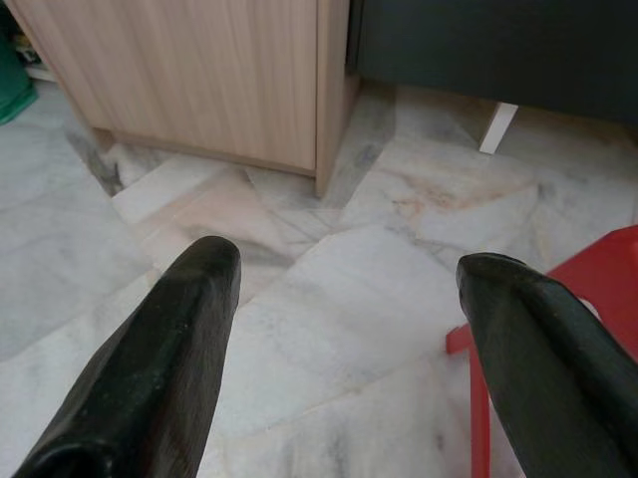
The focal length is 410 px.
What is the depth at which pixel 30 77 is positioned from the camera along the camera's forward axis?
110.0 cm

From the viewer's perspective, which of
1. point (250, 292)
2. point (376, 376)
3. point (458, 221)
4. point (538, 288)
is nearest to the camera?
point (538, 288)

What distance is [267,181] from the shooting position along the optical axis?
0.945 metres

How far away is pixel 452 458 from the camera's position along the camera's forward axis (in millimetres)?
650

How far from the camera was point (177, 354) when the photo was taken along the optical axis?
6.1 cm

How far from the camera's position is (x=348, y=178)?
95.8 centimetres

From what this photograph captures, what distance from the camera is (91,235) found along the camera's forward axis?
0.859m

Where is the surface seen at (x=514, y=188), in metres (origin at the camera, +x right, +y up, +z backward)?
(0.458, 0.123, -0.954)

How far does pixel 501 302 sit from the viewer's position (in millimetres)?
81

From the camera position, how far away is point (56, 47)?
0.743 m

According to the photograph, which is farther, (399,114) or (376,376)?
(399,114)

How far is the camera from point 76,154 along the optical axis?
3.204 feet

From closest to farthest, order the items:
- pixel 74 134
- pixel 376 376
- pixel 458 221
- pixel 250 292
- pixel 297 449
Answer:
pixel 297 449 → pixel 376 376 → pixel 250 292 → pixel 458 221 → pixel 74 134

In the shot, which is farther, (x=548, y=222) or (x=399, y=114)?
(x=399, y=114)

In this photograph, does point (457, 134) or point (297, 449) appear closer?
point (297, 449)

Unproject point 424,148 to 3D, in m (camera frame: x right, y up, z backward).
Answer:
(0.259, 0.230, -1.016)

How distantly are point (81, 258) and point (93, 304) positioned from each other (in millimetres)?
113

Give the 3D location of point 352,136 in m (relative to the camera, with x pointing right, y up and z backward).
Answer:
(0.080, 0.263, -1.030)

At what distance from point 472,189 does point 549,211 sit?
0.585 ft

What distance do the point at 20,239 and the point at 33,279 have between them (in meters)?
0.111

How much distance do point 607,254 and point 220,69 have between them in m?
0.621

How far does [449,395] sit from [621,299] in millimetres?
416

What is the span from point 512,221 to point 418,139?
0.309 meters
